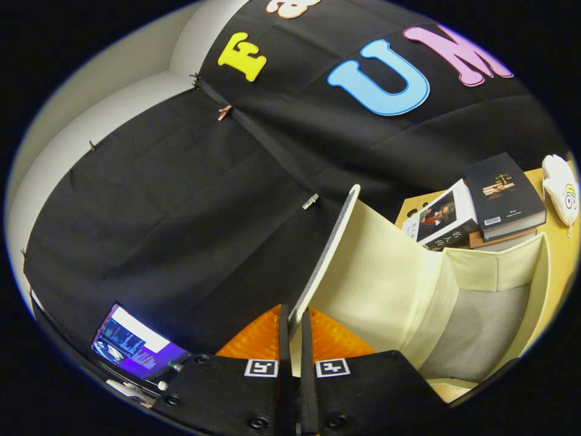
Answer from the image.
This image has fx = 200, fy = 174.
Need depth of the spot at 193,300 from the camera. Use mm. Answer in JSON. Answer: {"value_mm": 688}
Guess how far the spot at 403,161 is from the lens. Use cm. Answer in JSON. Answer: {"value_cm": 62}
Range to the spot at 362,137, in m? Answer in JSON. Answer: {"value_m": 0.65}
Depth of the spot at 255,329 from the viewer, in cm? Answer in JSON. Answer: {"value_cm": 10}
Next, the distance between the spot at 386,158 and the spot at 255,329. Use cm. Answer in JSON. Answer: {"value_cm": 76}
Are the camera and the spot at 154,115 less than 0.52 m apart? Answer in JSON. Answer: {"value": false}
